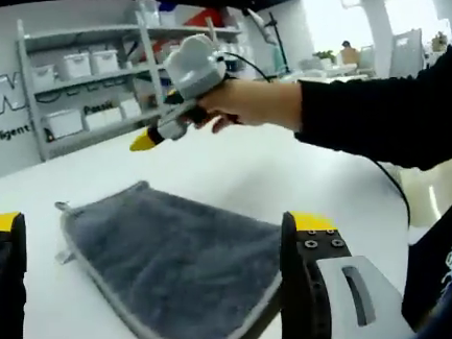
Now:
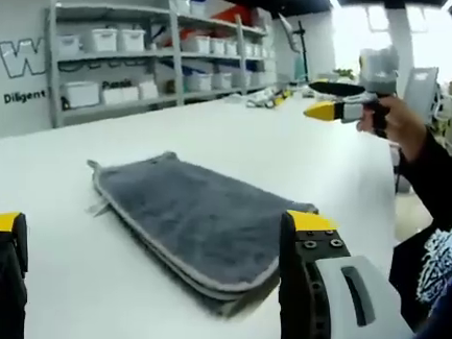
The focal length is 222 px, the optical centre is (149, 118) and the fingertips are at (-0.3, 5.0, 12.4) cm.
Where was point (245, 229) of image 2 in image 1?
[217, 275]
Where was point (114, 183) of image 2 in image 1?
[79, 226]
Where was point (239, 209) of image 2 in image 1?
[212, 247]
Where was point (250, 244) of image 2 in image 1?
[221, 294]
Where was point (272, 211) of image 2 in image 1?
[251, 245]
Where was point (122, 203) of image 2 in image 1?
[85, 251]
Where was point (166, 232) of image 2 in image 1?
[127, 283]
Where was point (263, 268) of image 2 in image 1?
[235, 326]
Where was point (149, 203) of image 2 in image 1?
[112, 249]
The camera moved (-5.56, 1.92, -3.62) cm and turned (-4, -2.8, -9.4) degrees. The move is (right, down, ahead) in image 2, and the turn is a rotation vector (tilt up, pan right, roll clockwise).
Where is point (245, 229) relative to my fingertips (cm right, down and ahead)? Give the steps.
Match in image 1: (217, 275)
Lens distortion: too large to triangulate
Depth ~ 19.5 cm
Right of the camera ~ 10.1 cm
Down from the camera ~ 11.7 cm
From the fingertips = (right, down, depth) - fingertips = (10.1, 11.7, 19.5) - (-0.3, 5.0, 12.4) = (10.4, 6.7, 7.1) cm
Is that point where the fingertips would close? no
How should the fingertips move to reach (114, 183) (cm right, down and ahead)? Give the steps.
Match in image 1: (79, 226)
Lens distortion: too large to triangulate
Depth ~ 33.7 cm
Right of the camera ~ -5.6 cm
Down from the camera ~ 10.2 cm
From the fingertips = (right, down, depth) - fingertips = (-5.6, 10.2, 33.7) - (-0.3, 5.0, 12.4) = (-5.3, 5.2, 21.3) cm
Is that point where the fingertips would close? no
